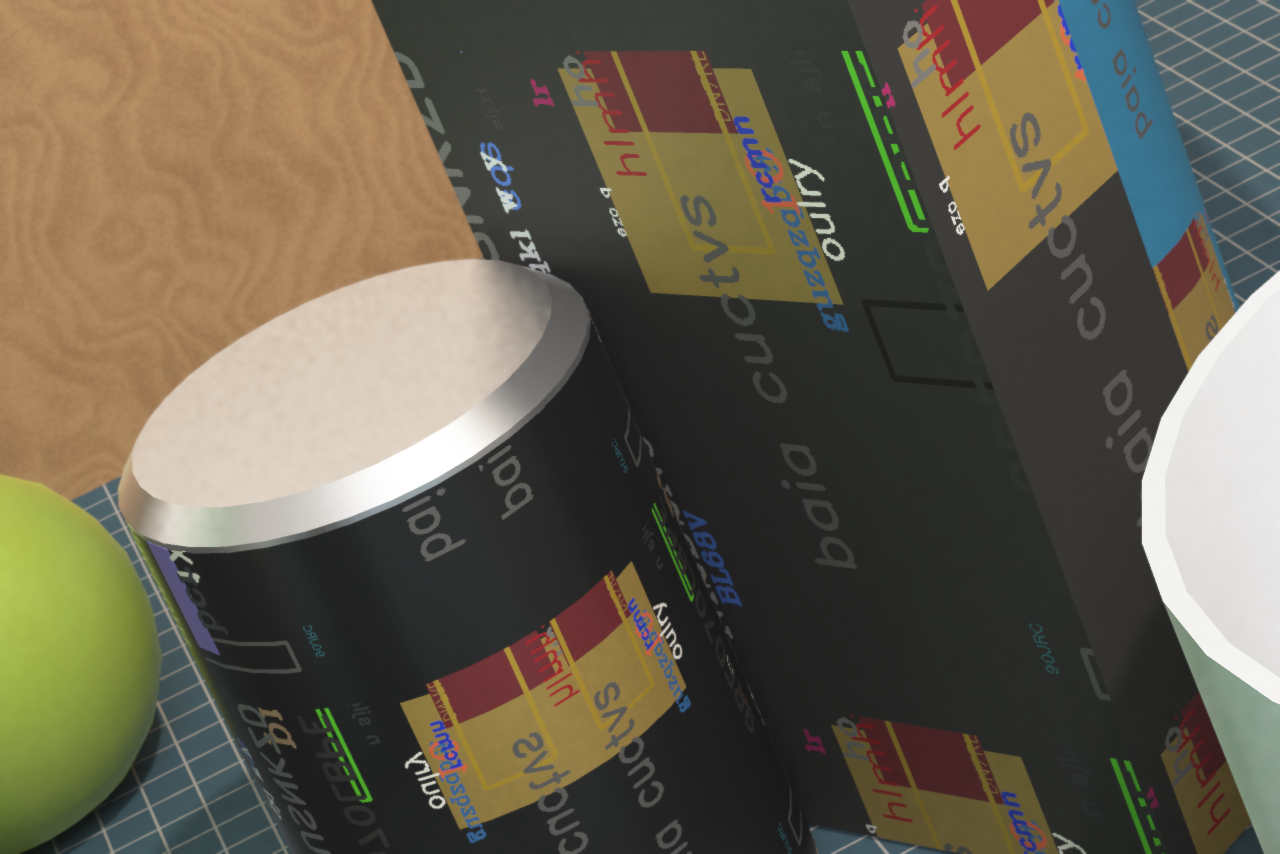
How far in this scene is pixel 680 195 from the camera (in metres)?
0.544

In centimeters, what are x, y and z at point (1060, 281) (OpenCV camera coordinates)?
(5.8, -2.0, 53.2)

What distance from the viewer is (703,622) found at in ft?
1.862

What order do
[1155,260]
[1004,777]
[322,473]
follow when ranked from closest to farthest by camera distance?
[322,473] < [1004,777] < [1155,260]

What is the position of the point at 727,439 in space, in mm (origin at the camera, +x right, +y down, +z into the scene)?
(13, 2, 570)

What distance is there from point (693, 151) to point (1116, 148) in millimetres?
113

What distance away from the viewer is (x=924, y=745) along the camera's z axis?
0.582 m

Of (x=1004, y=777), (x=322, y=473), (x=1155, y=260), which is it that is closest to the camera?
(x=322, y=473)

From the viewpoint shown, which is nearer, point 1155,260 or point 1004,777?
point 1004,777

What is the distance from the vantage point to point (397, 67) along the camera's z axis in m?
1.179

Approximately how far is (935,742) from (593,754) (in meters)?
0.060

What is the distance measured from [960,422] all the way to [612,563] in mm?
54

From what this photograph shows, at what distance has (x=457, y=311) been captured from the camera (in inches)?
22.13

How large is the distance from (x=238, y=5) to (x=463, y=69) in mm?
609

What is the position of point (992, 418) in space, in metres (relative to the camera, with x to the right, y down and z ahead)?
(0.049, -0.001, 0.527)

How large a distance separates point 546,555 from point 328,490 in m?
0.033

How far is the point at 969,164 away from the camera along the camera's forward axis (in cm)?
51.7

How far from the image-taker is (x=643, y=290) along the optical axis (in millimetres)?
563

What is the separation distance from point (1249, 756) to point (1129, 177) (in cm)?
20.2

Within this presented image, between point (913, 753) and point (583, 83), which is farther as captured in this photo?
point (913, 753)

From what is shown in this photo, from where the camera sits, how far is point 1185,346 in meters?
0.641

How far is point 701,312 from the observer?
55.7 centimetres
